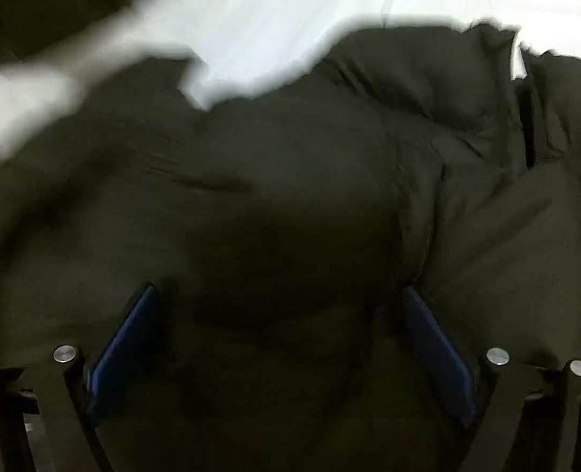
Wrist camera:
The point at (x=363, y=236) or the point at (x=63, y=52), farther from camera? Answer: point at (x=63, y=52)
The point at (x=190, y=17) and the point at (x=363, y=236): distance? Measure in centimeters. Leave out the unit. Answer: 34.2
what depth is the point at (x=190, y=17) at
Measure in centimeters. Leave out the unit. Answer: 31.2
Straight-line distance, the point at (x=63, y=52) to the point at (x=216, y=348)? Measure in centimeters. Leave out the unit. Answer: 30.0
